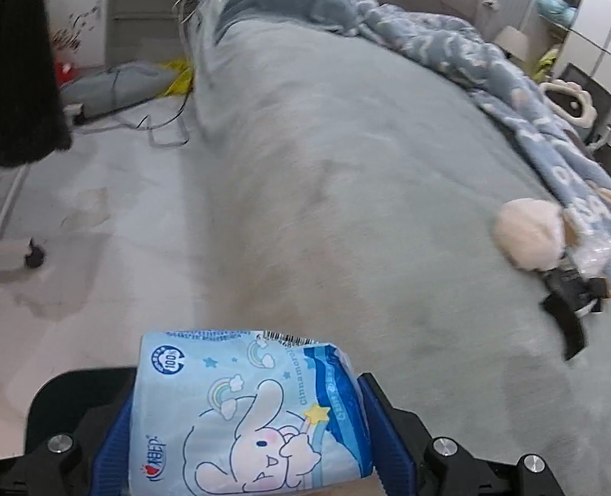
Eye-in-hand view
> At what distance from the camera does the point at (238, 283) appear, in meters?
around 0.384 meters
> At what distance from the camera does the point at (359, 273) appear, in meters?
around 0.226 meters
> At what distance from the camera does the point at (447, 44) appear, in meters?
around 0.830 meters
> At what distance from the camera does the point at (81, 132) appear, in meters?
around 0.913 meters
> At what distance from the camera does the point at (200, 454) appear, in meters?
around 0.076 meters
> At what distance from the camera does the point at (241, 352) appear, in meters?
around 0.101 meters
